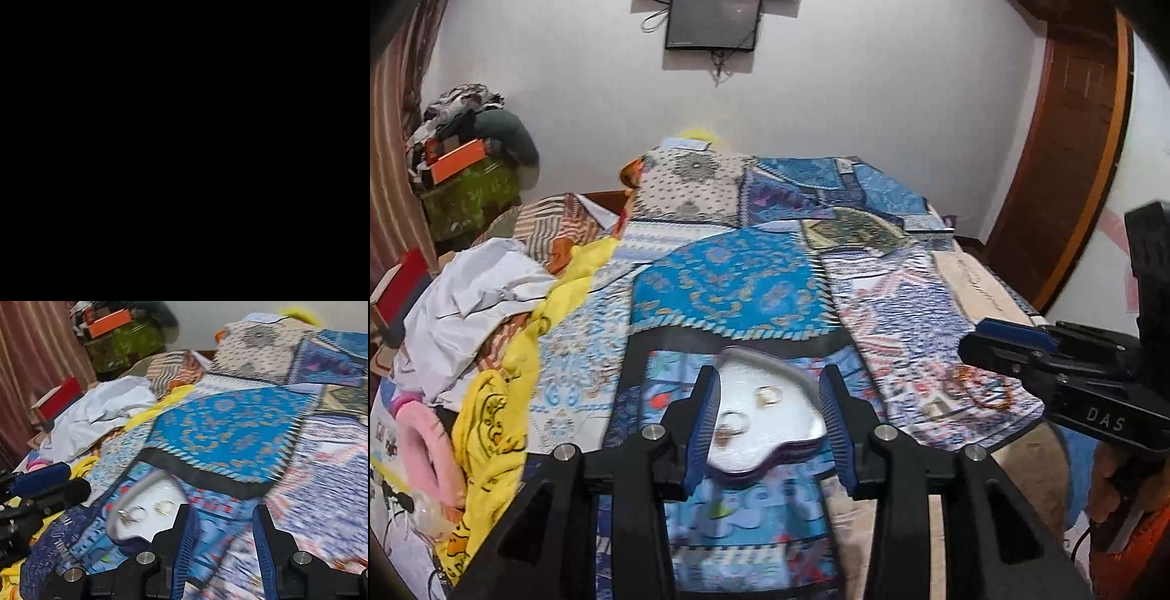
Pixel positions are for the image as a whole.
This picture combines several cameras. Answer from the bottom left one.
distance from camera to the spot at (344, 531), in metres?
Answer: 0.156 m.
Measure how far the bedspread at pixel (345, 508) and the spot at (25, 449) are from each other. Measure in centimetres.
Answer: 186.1 cm.
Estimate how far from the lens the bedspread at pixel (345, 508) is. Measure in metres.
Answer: 0.167 m.
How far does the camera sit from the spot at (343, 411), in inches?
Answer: 13.2 in.
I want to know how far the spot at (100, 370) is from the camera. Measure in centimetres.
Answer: 172.8 cm.
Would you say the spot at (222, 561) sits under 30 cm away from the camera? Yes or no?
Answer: Yes.
